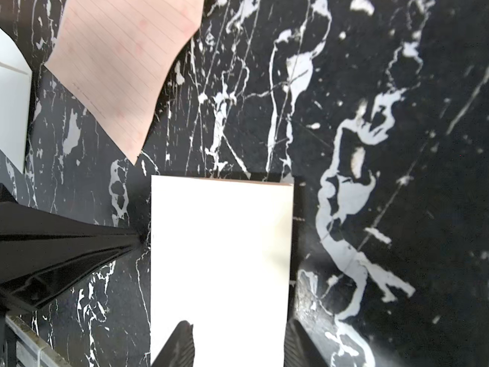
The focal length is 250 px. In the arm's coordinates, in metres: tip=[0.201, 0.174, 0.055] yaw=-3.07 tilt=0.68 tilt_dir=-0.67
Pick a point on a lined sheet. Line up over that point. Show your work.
Lined sheet: pixel (135, 6)
Where the gripper would land: (281, 292)
Error right in the image ~ -0.113 m
Error up in the image ~ 0.173 m
Image right, in the arm's axes = (cos(yaw), sin(yaw)) = (cos(-3.07), sin(-3.07)) = (-0.997, -0.072)
Image up, in the arm's axes = (-sin(yaw), cos(yaw)) = (0.072, -0.997)
Move = error right * image right + error up * image up = -0.113 * (-0.997, -0.072) + 0.173 * (0.072, -0.997) = (0.125, -0.164) m
New position = tip + move = (0.201, 0.174) + (0.125, -0.164) = (0.326, 0.010) m
Distance to move = sqrt(0.125**2 + (-0.164)**2) = 0.206 m
Already lined up (within 0.02 m)? 0.206 >= 0.02, so no
